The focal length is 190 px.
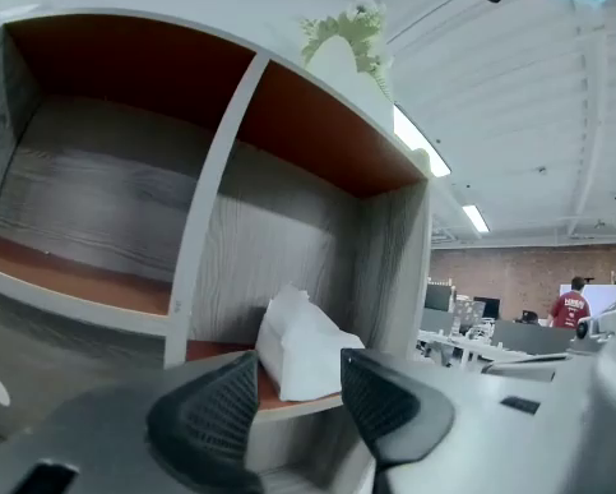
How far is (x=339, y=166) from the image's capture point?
26.5 cm

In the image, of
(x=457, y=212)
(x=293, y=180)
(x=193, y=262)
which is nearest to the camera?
(x=193, y=262)

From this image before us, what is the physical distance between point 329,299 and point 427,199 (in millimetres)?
209

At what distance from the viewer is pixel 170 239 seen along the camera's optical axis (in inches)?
7.52

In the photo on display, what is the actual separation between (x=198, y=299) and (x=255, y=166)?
18.6 centimetres

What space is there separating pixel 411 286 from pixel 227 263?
0.787ft

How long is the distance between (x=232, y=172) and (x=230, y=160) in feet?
0.059

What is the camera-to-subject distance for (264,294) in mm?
246

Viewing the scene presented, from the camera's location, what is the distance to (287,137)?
22.1 cm

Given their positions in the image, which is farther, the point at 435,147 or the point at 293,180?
the point at 435,147

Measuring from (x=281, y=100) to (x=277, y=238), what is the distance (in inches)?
6.47

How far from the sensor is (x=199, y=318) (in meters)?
0.200

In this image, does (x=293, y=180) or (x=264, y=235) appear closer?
(x=264, y=235)

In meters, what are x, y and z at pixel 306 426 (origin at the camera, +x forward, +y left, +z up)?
(0.248, -0.001, -0.303)

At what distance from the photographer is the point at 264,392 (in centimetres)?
13.3

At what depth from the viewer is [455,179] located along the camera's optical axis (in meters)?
2.465

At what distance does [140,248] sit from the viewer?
172 mm

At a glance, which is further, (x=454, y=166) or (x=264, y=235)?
(x=454, y=166)

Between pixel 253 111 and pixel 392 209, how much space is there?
0.237 metres

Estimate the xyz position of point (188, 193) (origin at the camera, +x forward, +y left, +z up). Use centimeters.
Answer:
(20.3, 14.1, 6.6)

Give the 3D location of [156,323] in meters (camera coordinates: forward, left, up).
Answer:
(0.083, 0.083, -0.041)

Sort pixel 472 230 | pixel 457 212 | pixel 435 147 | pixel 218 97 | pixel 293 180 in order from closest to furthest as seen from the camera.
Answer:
pixel 218 97
pixel 293 180
pixel 435 147
pixel 457 212
pixel 472 230

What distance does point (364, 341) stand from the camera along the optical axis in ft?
0.903
